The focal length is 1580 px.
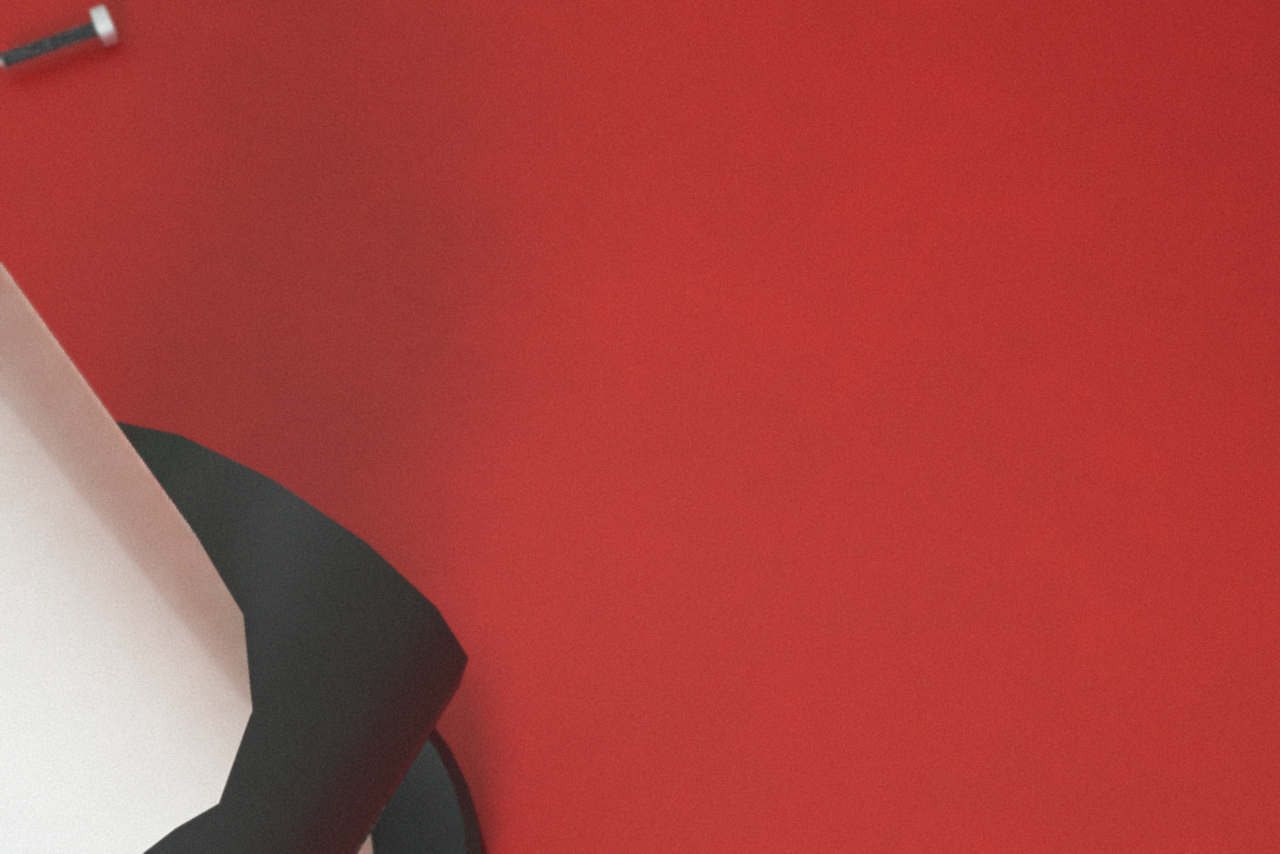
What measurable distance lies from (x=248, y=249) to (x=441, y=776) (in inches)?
9.23

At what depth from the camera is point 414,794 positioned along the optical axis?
44.9 cm

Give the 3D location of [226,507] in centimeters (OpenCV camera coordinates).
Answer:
(-8.7, 1.7, 33.2)

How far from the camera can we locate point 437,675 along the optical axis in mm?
359

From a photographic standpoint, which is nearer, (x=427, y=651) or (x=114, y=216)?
(x=427, y=651)

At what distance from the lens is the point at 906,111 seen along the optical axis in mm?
624

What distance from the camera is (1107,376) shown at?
1.840ft

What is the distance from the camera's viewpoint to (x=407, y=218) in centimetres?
59.7

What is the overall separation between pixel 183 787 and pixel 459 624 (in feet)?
0.70

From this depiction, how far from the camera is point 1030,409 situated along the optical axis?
554mm

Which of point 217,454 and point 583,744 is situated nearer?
point 217,454

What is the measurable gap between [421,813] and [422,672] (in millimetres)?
108

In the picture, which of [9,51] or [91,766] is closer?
[91,766]

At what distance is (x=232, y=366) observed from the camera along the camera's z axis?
56.4 centimetres

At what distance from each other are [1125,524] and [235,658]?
1.072 feet

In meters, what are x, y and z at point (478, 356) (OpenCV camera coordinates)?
(-0.058, -0.025, 0.566)

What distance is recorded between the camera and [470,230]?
594 mm

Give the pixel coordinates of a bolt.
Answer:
[64,39]
